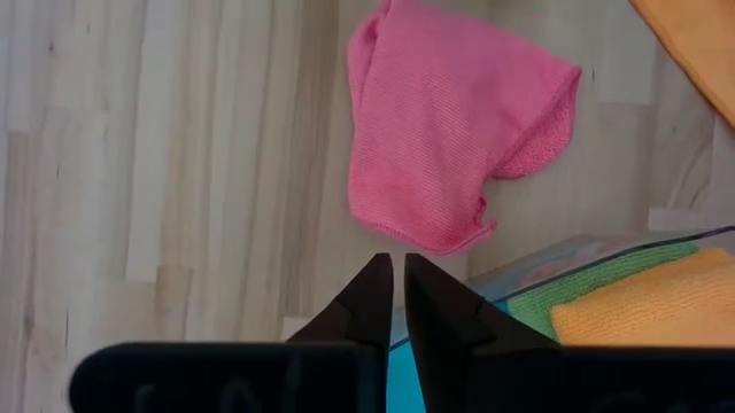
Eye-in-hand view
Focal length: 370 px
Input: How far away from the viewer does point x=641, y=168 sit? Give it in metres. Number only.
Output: 0.284
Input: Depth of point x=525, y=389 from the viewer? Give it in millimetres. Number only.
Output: 44
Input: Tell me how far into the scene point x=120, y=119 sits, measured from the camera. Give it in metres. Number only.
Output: 0.272
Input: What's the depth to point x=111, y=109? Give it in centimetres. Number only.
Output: 27.2
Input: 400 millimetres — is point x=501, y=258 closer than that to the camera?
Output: yep
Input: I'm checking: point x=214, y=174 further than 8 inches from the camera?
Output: yep
